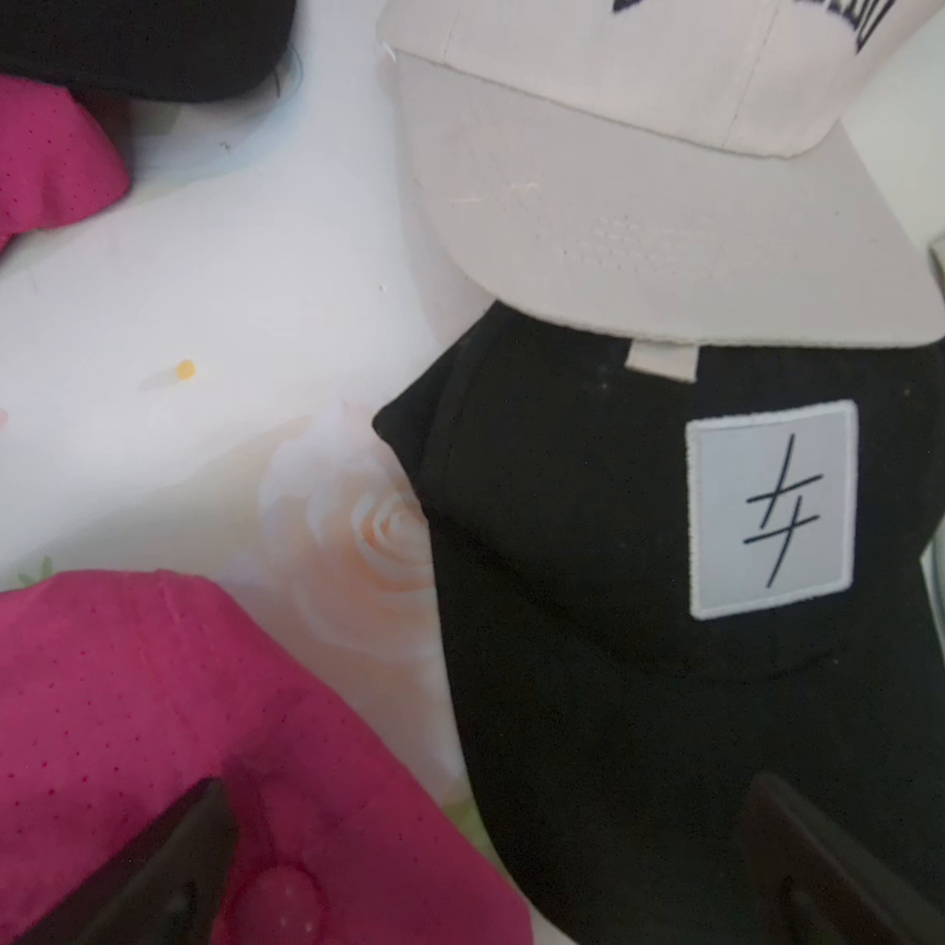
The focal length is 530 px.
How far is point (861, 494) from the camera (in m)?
0.149
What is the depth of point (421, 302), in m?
0.184
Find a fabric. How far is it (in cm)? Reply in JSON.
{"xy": [78, 694], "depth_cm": 9.1}
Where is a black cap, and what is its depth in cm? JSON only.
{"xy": [629, 500], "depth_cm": 13.5}
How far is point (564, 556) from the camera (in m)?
0.137
